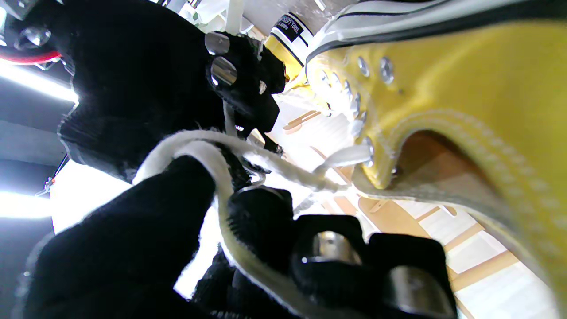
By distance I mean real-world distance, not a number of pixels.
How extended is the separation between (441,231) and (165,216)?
42.6 centimetres

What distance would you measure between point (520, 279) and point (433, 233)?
0.109 m

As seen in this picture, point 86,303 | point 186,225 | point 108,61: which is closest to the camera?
point 86,303

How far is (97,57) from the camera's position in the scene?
0.115 meters

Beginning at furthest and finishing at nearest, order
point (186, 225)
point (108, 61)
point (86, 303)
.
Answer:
point (108, 61)
point (186, 225)
point (86, 303)

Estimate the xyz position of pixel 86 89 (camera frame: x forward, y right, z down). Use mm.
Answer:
(117, -92, -40)

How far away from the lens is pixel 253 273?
0.070 metres

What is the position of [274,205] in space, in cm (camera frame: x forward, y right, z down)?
(7.8, 0.0, 1.1)

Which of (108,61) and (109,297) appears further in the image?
(108,61)

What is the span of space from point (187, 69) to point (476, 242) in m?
0.431

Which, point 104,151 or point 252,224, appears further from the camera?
point 104,151

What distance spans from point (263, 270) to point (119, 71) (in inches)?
4.69

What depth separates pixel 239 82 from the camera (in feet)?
0.427

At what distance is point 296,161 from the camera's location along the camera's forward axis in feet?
1.729

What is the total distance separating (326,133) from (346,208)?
0.166 metres

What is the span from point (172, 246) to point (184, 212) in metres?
0.010

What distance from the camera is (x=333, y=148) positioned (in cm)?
49.7

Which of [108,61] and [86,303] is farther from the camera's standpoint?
[108,61]

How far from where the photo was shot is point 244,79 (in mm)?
131

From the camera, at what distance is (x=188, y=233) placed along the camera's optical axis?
0.066m

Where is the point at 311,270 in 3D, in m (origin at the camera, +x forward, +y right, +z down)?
(0.062, 0.009, 0.025)

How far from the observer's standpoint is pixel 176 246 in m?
0.062

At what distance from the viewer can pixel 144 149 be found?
128mm
